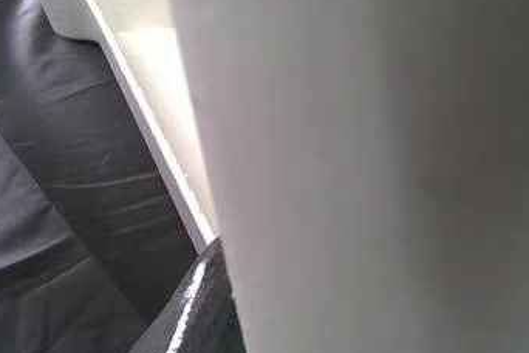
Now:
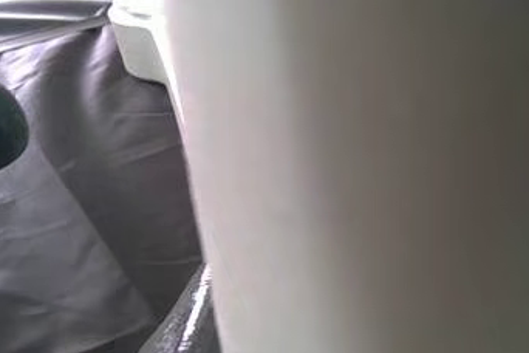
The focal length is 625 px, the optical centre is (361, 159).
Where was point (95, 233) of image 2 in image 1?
[18, 163]
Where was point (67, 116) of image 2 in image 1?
out of view
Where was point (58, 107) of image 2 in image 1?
out of view
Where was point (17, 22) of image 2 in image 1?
out of view
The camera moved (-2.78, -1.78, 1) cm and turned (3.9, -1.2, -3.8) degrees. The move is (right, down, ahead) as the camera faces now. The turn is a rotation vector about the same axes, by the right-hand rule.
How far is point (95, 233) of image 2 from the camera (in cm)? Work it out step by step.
In image 1: (18, 163)
Lens distortion: small
Corrected for the turn = (18, 163) rotated by (-3.9, 1.2, 3.8) degrees = (33, 183)
Shift in x = 33 − 95 = -62 px
Pixels from centre = 33 − 361 = -328 px
Depth = (focal length × move right − pixels from centre × move ahead) ÷ shift = (625 × (-2.78) − (-328) × 1) ÷ (-62) = (-1737.5 − (-328)) ÷ (-62) = -1409.5 ÷ (-62) = 22.7 cm
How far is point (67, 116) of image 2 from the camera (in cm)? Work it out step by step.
In image 1: out of view, so can't triangulate
Estimated depth ≈ 30.1 cm
